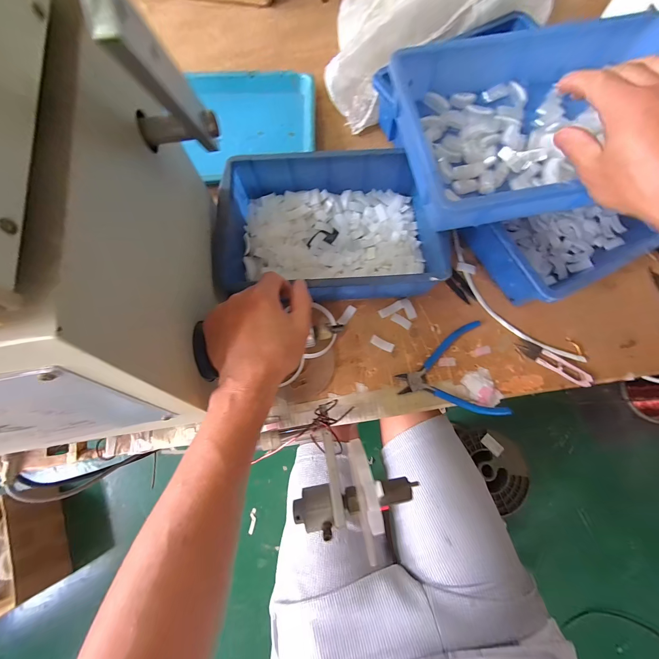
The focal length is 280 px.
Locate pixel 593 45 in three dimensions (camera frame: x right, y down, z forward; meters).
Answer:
(0.371, -0.399, 0.396)

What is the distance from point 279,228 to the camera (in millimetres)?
423

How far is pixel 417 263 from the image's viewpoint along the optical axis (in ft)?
1.329

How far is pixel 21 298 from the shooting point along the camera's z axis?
0.126 meters

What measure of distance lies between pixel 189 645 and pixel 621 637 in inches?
55.31

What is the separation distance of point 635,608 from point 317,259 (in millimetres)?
1454

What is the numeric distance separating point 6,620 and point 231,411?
1.859 meters

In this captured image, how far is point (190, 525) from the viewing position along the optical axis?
0.195m

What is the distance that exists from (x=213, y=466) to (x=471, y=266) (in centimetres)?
43.0

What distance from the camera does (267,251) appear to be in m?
0.406

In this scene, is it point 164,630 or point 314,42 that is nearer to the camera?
point 164,630

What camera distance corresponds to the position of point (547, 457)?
1013 millimetres

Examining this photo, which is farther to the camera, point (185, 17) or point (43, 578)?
point (43, 578)

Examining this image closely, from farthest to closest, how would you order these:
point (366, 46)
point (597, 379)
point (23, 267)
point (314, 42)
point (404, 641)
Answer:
1. point (314, 42)
2. point (366, 46)
3. point (597, 379)
4. point (404, 641)
5. point (23, 267)

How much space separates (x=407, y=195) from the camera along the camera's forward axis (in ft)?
1.492

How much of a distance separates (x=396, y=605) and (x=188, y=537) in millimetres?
301

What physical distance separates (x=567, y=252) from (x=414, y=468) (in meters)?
0.400

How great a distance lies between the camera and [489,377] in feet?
1.283

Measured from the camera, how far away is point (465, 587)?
0.343 meters

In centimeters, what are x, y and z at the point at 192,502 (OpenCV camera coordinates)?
(-9.7, 12.2, 20.0)

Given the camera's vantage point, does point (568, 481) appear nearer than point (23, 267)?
No

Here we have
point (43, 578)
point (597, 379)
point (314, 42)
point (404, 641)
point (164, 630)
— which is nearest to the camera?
point (164, 630)

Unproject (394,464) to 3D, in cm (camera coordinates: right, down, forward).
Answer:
(10.2, 21.4, 44.7)
